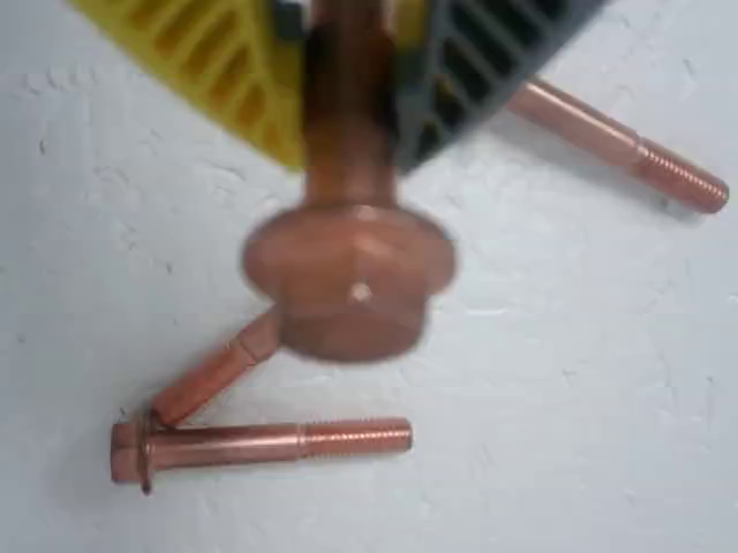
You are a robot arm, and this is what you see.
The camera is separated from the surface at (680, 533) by 20 centimetres.
